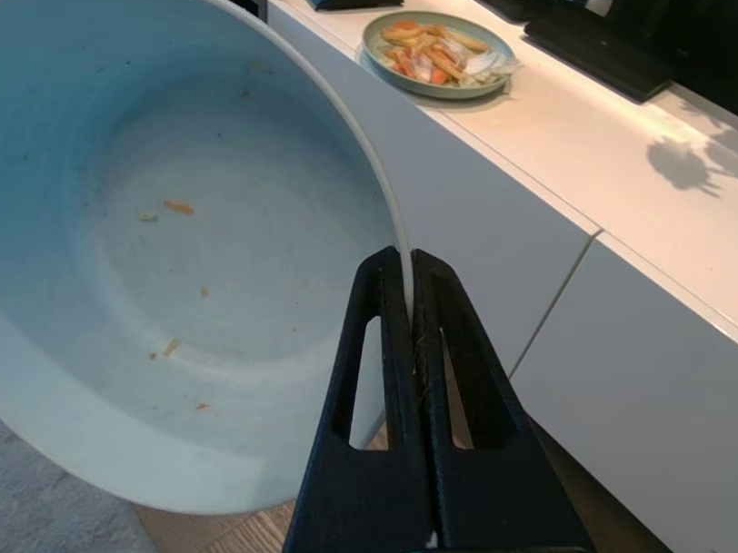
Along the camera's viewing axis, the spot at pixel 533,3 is 34.9 in out.
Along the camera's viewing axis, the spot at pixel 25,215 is 6.2 in out.
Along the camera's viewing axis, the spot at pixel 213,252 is 6.9 in out.
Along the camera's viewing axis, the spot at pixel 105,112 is 6.1 in out.
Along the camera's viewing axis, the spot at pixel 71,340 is 6.5 in out.
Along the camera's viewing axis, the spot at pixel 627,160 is 26.7 in out.
